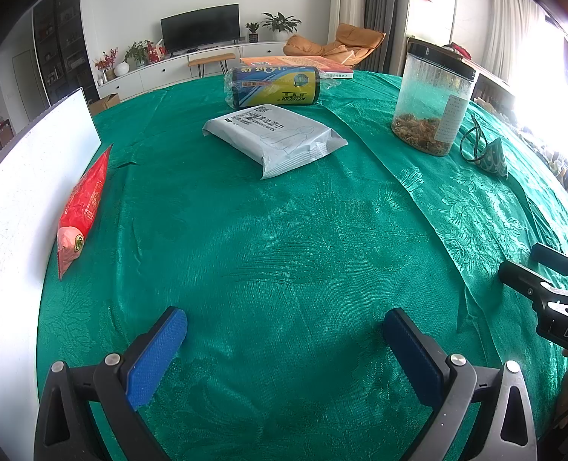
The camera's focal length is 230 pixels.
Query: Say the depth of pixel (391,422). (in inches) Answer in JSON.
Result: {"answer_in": 2.8}
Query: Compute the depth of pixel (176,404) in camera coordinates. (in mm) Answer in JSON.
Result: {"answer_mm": 78}
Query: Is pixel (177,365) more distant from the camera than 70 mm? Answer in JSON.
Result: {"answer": true}
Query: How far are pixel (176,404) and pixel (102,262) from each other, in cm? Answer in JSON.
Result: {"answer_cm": 10.9}
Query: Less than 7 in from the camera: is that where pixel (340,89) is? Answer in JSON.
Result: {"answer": false}
